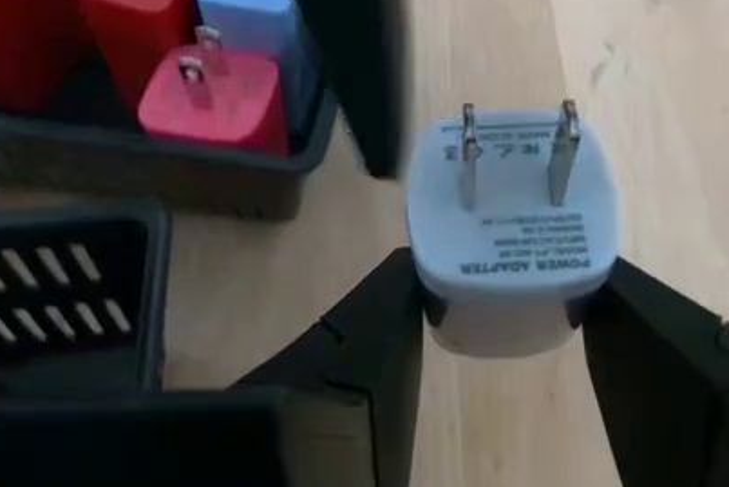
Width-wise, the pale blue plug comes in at 30 mm.
